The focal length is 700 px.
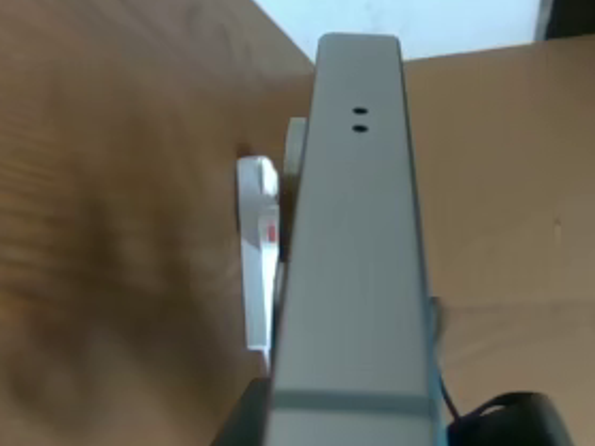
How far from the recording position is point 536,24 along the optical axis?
1000 millimetres

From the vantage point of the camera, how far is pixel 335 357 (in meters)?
0.075

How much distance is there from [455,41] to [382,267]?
1042 mm

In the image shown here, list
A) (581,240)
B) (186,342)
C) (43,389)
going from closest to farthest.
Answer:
(43,389) → (186,342) → (581,240)

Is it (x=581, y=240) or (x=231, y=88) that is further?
(x=581, y=240)

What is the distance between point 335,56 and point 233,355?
0.615 meters

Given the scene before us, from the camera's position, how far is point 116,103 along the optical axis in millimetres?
518

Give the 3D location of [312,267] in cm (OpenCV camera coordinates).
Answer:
(0.2, 0.5, 8.5)

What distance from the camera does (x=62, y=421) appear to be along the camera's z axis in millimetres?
436

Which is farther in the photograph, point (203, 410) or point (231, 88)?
point (231, 88)

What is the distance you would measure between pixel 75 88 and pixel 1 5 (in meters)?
0.082

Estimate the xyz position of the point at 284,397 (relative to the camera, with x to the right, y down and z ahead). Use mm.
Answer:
(-1, 17, 70)

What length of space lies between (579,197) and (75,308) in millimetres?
816

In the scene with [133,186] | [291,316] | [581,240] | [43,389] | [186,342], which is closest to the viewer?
[291,316]

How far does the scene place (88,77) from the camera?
19.08 inches

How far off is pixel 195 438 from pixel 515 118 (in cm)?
72.0

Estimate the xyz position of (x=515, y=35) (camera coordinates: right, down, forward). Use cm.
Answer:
(33.7, -29.0, 103.7)

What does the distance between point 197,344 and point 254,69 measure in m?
0.364

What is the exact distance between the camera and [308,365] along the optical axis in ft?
0.241

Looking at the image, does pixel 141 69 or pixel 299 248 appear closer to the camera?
pixel 299 248

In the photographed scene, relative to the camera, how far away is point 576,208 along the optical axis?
103.2 centimetres

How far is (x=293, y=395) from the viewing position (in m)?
0.071

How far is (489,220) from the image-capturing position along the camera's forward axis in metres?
1.074
